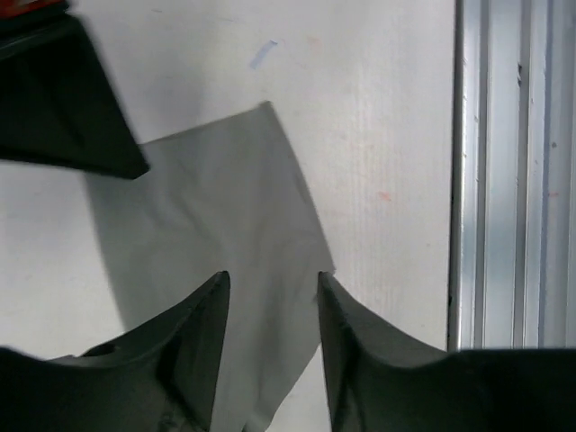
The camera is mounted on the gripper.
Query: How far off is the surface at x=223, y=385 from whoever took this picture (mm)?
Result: Close to 249 millimeters.
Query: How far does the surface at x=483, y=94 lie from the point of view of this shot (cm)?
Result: It's roughly 24.5 centimeters from the lens.
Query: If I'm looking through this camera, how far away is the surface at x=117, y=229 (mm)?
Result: Depth: 242 millimeters.
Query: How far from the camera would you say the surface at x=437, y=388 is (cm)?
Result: Looks like 4.0 centimeters.
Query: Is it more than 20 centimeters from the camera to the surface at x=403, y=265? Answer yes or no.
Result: Yes.
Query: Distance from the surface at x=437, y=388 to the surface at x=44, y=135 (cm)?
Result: I'd say 16.6 centimeters.
